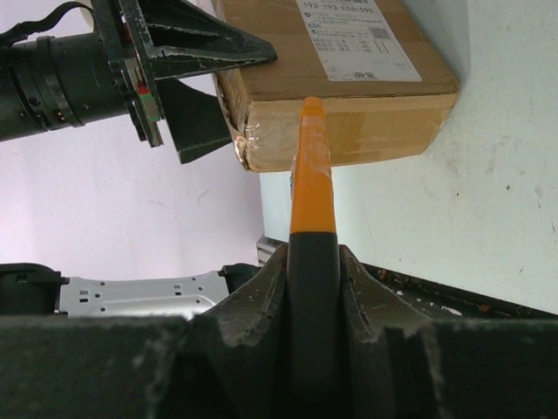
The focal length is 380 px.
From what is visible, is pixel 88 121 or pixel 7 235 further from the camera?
pixel 7 235

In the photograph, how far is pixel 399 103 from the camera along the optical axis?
0.871 feet

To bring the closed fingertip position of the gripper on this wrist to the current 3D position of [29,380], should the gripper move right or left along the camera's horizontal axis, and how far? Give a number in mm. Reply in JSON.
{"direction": "left", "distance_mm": 35}

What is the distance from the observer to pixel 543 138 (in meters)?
0.225

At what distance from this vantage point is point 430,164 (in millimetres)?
326

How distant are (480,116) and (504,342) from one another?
0.935ft

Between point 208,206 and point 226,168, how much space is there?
0.313 ft

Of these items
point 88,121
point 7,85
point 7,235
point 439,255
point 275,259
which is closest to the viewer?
point 275,259

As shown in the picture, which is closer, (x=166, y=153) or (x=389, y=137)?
(x=389, y=137)

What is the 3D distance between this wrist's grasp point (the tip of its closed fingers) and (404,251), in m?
0.256

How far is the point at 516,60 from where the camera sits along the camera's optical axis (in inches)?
9.38

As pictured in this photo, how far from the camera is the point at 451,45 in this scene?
29.0 centimetres

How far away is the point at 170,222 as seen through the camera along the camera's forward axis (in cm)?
83.2

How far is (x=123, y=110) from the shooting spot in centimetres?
27.6

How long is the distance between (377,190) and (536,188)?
0.185 meters

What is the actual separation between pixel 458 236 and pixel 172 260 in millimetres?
661

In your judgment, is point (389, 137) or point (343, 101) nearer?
point (343, 101)

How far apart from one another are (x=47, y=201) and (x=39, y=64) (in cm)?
58.9

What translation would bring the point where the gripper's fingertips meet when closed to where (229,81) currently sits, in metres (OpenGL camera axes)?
(-0.047, 0.106, -0.115)

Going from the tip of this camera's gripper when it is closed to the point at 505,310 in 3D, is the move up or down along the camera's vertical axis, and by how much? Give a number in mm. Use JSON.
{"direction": "down", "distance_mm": 59}

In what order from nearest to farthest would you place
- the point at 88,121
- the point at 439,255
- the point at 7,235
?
the point at 88,121
the point at 439,255
the point at 7,235

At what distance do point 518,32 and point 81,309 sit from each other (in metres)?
0.495

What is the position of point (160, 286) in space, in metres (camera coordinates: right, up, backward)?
(-0.150, -0.099, -0.496)

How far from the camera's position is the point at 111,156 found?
0.790 meters

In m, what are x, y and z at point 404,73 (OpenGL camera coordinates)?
(0.095, 0.102, -0.273)

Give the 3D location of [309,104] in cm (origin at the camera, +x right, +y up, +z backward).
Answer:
(1.5, 5.1, -18.3)

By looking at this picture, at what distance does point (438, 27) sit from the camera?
0.991 ft
